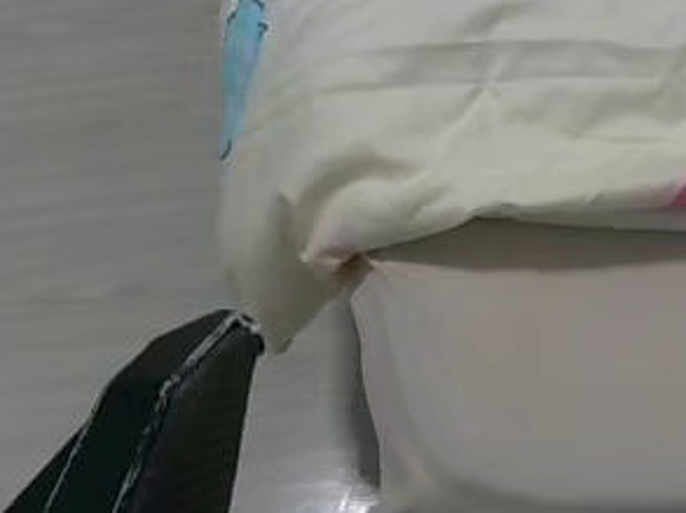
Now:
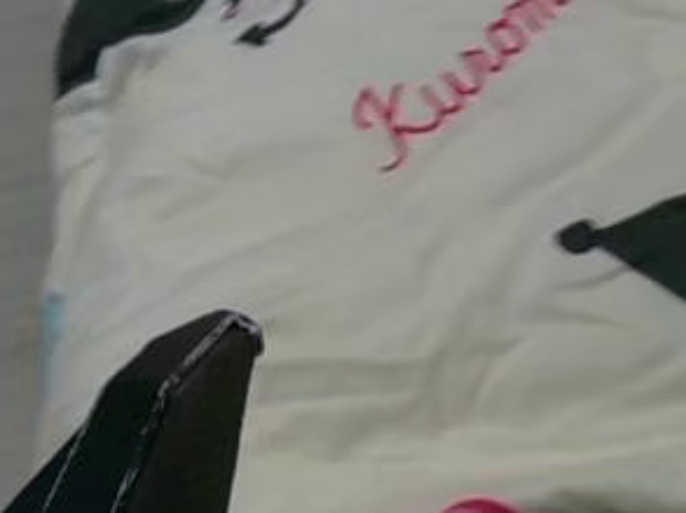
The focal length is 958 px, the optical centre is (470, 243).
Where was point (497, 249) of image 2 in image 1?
out of view
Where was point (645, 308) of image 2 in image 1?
out of view
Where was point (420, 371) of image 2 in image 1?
[667, 61]
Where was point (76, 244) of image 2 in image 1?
out of view
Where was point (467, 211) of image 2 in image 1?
out of view
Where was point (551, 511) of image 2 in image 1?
out of view
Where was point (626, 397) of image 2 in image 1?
out of view
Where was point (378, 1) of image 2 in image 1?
out of view
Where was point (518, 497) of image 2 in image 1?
out of view
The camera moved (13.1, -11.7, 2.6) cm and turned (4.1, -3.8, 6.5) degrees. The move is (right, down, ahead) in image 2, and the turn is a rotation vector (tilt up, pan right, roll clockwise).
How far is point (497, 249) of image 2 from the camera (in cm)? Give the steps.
Same point in image 1: out of view, so can't triangulate
Depth by eye: about 42.6 cm
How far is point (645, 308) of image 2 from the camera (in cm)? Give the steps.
Same point in image 1: out of view, so can't triangulate
Depth by eye: about 40.0 cm
